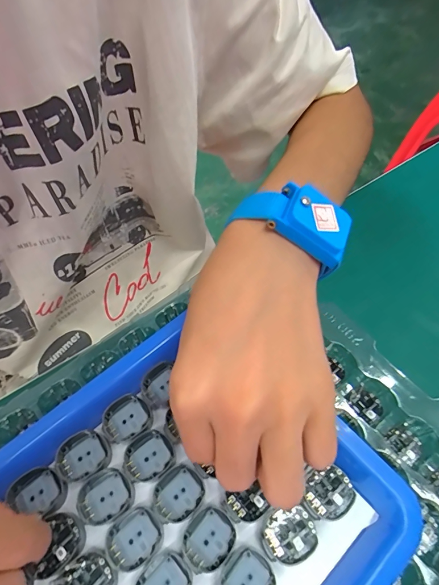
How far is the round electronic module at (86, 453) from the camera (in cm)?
20.6
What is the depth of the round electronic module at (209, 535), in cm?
18.6
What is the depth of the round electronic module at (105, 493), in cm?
19.5
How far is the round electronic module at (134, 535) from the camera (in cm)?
18.5
